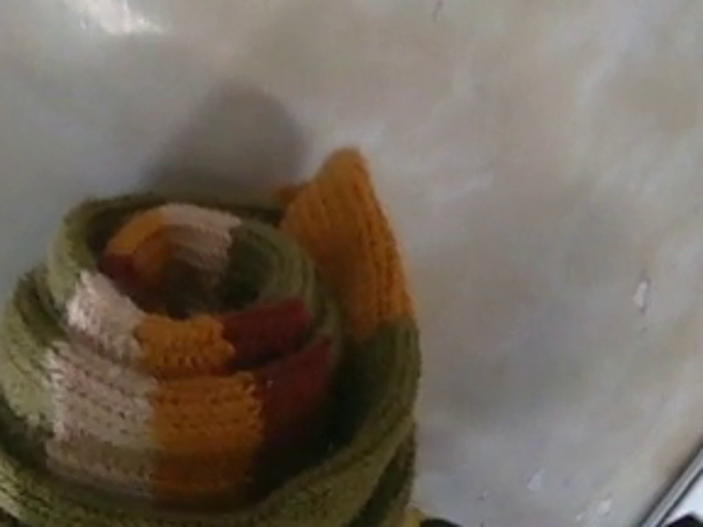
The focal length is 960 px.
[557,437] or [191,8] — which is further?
[557,437]

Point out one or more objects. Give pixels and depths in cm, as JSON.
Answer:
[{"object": "olive sock", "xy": [176, 406], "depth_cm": 9.8}]

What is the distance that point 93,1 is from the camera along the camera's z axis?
11.0cm

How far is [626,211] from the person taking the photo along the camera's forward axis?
0.208 m

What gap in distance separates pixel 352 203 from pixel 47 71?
0.133ft

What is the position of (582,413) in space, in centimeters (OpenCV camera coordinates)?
(5.6, 3.7, 24.5)

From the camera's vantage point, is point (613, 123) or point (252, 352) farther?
point (613, 123)

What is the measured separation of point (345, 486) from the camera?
0.107 meters

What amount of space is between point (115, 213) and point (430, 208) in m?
0.070

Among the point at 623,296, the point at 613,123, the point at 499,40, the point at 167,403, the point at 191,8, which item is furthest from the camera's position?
the point at 623,296

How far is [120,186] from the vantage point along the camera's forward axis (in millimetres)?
125

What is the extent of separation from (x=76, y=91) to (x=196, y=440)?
0.149ft

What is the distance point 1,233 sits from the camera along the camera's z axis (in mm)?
118

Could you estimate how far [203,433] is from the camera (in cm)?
10.0

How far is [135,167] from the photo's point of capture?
12.5 cm

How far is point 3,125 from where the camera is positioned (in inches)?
4.35

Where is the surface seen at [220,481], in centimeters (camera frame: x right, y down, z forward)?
(-1.4, 2.3, 10.3)

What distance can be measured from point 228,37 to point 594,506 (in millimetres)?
202
